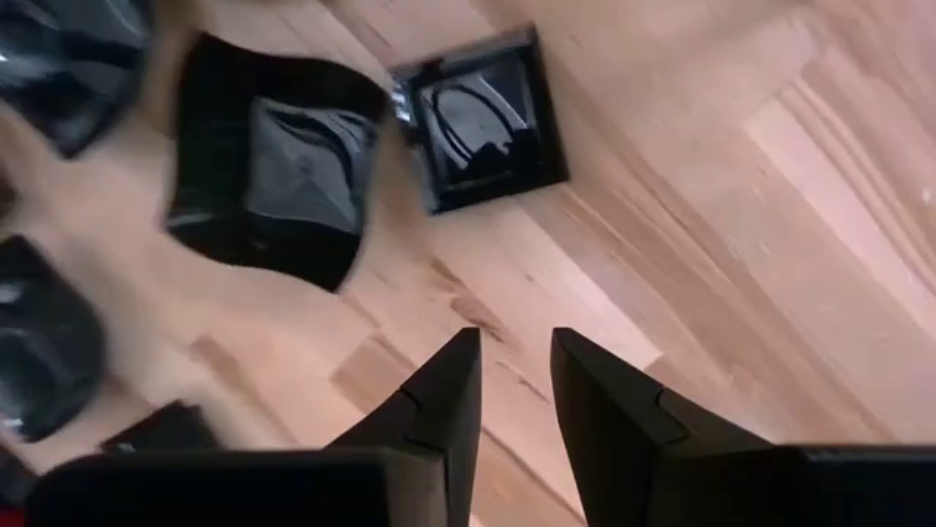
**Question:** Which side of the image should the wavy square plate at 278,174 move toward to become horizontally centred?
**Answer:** right

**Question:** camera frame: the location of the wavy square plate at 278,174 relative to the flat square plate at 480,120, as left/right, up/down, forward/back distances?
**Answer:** left 91 mm / down 19 mm / forward 16 mm

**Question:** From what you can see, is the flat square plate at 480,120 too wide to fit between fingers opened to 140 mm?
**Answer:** no

